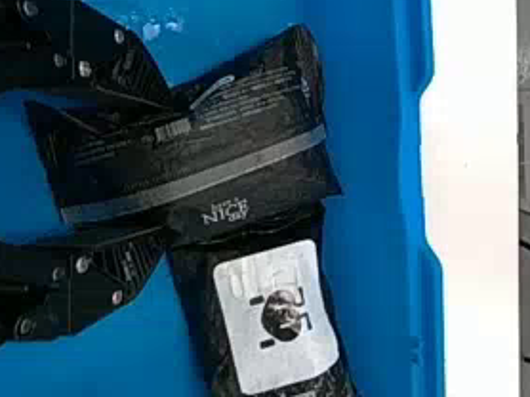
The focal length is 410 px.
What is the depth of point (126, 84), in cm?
14.2
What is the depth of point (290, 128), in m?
0.196
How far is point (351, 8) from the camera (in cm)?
20.0
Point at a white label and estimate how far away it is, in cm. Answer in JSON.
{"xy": [285, 346], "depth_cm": 20.1}
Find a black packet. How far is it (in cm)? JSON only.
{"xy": [250, 285], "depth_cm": 20.0}
